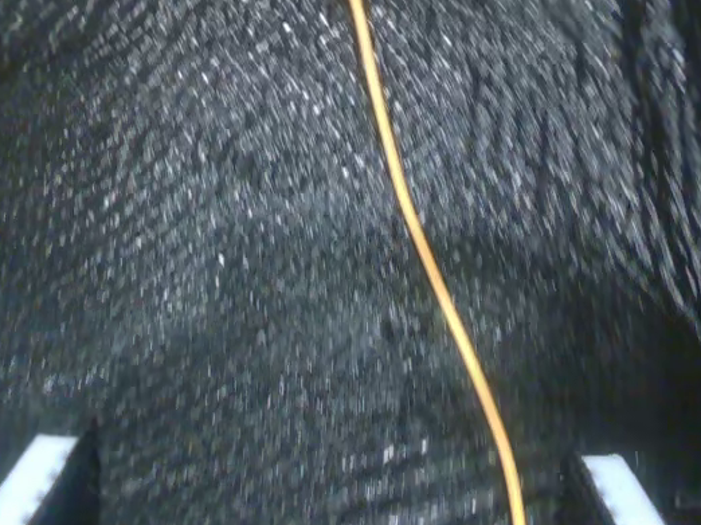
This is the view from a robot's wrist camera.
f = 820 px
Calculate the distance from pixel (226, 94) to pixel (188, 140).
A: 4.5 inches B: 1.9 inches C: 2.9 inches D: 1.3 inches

D: 1.3 inches

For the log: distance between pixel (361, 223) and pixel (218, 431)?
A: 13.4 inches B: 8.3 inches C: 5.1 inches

C: 5.1 inches

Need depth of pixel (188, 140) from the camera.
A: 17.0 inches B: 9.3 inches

A: 17.0 inches

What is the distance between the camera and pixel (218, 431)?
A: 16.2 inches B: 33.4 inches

A: 16.2 inches

